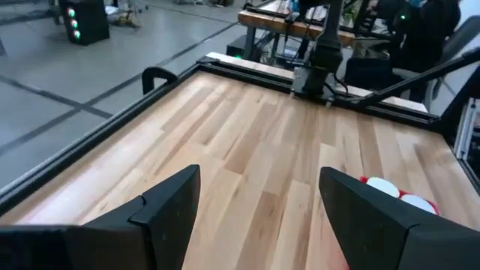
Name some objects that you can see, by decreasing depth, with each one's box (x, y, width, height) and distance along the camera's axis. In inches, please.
- gray office chair: [392, 15, 88, 96]; 70.4 in
- wooden workbench: [238, 0, 117, 46]; 65.6 in
- wooden workbench: [0, 73, 480, 197]; 19.6 in

